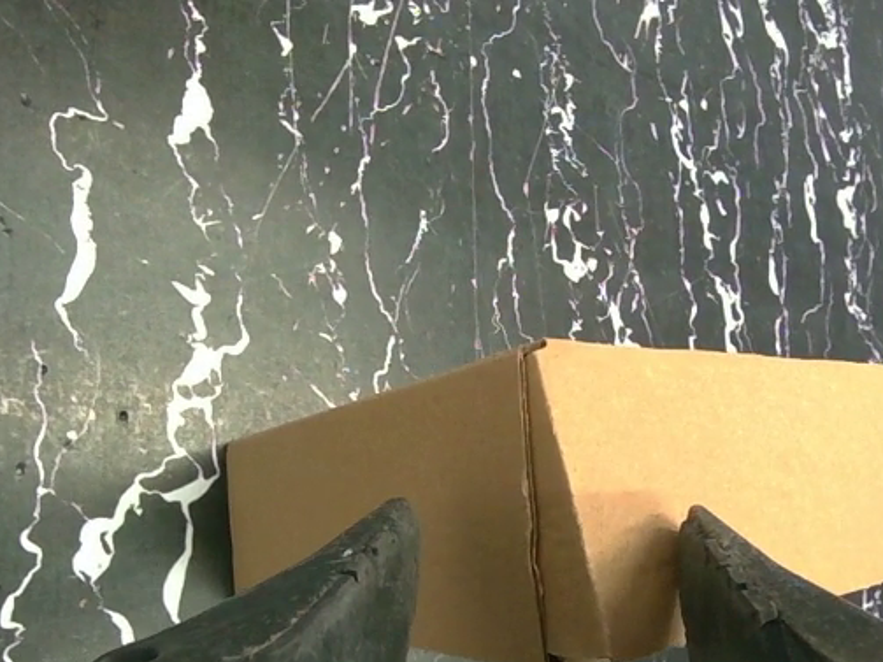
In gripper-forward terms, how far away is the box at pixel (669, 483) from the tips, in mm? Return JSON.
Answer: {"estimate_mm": 10}
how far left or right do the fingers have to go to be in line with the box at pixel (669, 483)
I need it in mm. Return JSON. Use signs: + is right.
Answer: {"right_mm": 26}
